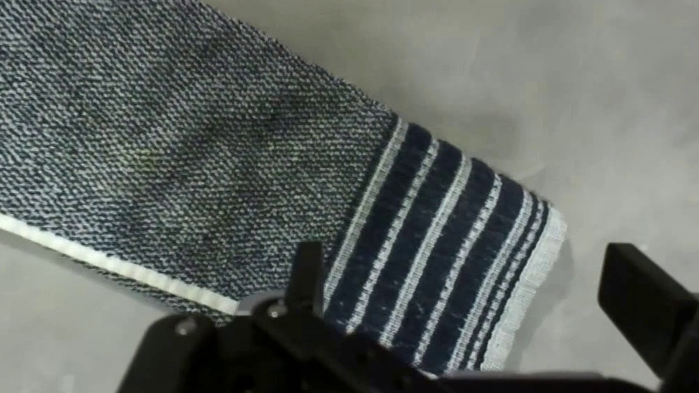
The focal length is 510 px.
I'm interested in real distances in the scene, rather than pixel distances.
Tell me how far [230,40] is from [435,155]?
11.7cm

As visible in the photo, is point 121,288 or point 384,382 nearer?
point 384,382

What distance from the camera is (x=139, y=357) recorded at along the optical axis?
99 mm

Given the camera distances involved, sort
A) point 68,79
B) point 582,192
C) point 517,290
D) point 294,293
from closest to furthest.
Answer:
1. point 294,293
2. point 68,79
3. point 517,290
4. point 582,192

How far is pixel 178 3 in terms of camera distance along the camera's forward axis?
0.253m

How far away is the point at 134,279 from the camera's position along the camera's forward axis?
253mm

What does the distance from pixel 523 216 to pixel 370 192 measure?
0.271 feet

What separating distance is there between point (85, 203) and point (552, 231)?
23.6 cm

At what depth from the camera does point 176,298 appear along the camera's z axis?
25.8 cm

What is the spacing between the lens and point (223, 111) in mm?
254

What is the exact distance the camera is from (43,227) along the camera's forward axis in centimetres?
25.0

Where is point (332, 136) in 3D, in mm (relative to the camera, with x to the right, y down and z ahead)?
(-9, -31, 262)

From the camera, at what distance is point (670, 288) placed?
124mm

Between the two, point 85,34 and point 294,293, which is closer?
point 294,293

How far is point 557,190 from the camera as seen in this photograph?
29.5cm

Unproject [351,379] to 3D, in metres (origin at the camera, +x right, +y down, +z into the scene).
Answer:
(0.000, 0.031, 0.086)

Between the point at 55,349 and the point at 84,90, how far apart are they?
132 millimetres

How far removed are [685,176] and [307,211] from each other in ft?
0.751

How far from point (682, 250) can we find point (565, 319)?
0.085 meters

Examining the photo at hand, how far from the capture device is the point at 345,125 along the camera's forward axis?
0.859 feet

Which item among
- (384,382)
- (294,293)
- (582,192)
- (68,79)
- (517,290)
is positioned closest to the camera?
(384,382)

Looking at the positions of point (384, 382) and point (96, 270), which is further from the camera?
point (96, 270)

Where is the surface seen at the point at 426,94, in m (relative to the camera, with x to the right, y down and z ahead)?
(0.043, -0.056, 0.284)
